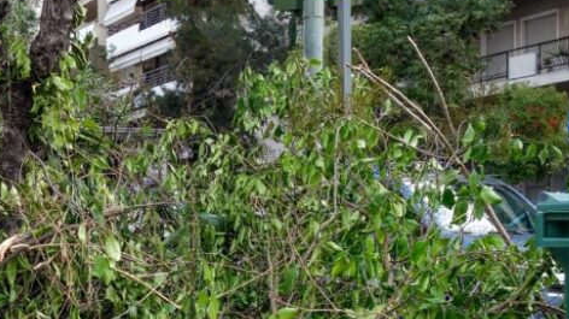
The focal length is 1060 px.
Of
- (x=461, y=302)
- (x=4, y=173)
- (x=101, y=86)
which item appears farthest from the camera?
(x=101, y=86)

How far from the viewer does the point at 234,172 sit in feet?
20.5

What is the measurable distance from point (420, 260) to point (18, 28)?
7.06 m

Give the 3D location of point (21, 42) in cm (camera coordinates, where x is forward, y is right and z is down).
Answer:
(573, -144, -64)

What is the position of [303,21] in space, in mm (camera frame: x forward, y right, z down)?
(8643, 139, -1106)

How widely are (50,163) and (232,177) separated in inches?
41.2

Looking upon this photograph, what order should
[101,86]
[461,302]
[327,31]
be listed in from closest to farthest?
[461,302] < [101,86] < [327,31]

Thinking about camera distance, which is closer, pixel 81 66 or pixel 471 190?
pixel 471 190

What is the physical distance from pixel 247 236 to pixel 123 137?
132 cm

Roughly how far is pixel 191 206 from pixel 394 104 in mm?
1224

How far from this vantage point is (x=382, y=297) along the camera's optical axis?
4998mm

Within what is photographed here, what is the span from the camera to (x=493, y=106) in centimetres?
2206

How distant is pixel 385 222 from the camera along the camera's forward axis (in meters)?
5.03

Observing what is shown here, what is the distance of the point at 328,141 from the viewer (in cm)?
538

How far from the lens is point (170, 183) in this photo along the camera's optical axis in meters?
5.92

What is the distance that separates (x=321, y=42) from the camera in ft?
27.6

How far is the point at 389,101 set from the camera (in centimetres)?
573

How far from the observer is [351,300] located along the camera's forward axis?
5.15 metres

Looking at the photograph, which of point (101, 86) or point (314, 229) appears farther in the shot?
point (101, 86)

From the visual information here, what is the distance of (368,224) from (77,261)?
1.43m

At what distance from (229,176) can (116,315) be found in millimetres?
1279

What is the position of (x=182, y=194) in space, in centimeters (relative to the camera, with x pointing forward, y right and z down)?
(591, -57, 20)
